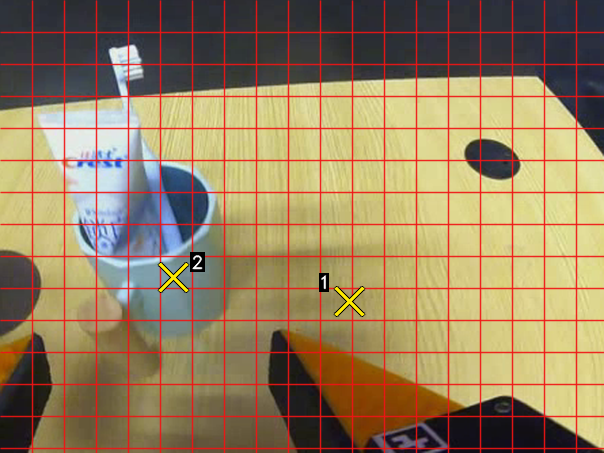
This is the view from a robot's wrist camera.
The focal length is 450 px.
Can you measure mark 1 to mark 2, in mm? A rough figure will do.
133
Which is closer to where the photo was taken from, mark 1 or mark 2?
mark 2
